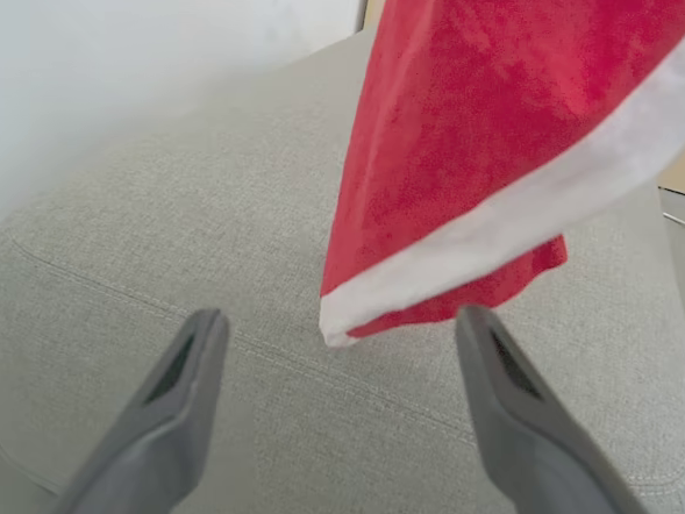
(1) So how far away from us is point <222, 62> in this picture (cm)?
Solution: Its depth is about 102.0 centimeters.
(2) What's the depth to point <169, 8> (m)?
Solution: It's 0.840 meters away.
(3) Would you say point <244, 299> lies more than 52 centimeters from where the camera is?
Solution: no
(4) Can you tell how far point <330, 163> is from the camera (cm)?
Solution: About 49.9 centimeters from the camera.
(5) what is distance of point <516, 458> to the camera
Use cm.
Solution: It's 7.7 centimeters away.
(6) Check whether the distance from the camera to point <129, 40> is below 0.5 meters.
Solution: no
